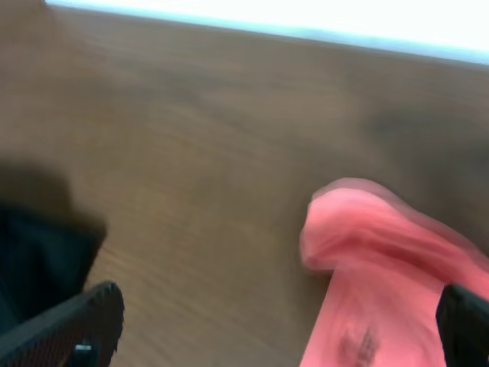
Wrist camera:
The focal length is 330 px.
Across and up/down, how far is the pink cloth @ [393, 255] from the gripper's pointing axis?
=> Right by 8.0 centimetres and down by 6.9 centimetres
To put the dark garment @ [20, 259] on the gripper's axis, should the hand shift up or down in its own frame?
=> Down
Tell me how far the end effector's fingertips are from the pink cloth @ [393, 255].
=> About 15.1 centimetres
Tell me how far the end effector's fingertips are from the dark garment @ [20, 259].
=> About 22.6 centimetres
